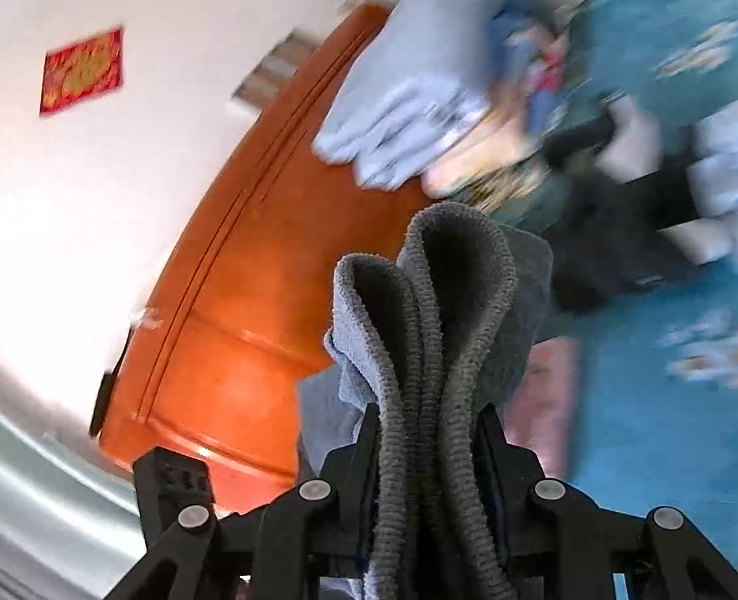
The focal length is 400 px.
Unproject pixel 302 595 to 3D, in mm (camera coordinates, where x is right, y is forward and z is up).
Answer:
(-12, 50, -47)

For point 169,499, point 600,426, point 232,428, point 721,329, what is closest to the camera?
point 169,499

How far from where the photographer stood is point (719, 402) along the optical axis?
0.857 ft

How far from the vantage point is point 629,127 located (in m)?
0.358

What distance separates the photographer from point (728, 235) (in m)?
0.299

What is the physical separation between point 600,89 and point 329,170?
689 mm

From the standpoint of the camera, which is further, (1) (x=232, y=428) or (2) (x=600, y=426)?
(1) (x=232, y=428)

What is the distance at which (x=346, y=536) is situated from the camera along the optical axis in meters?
0.068

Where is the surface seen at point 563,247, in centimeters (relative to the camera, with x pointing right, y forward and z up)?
(24.8, 46.8, 7.0)

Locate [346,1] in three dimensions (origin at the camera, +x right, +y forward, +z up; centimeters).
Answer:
(-14.0, 129.1, 120.4)

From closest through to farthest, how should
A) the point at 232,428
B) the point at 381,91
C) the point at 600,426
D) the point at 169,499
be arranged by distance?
1. the point at 169,499
2. the point at 600,426
3. the point at 381,91
4. the point at 232,428

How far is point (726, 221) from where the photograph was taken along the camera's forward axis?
30.5cm

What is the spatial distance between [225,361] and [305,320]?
0.693 feet

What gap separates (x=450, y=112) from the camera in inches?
28.69

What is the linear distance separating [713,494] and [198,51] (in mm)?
1626

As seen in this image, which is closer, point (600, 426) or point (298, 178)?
point (600, 426)

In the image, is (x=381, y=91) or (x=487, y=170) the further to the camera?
(x=487, y=170)

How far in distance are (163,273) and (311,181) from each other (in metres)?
0.436

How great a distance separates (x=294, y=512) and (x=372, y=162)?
37.78 inches

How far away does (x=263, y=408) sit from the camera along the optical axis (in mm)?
878

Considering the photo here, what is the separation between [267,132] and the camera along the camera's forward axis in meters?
1.021

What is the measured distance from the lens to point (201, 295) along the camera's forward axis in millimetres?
881

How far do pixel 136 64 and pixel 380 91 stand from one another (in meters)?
0.965
